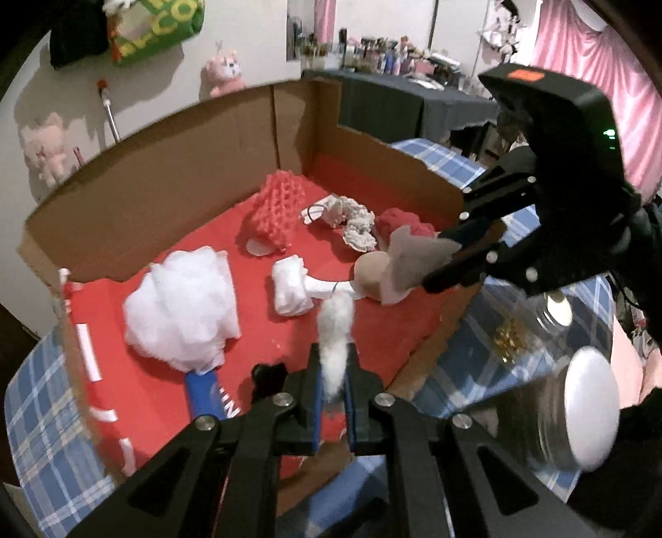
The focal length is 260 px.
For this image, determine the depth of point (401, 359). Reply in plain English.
It's about 189 millimetres away.
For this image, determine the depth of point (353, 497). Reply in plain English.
It's about 130 millimetres away.
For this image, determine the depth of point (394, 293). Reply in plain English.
It's about 167 millimetres away.
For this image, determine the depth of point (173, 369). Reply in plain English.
It's about 170 millimetres away.
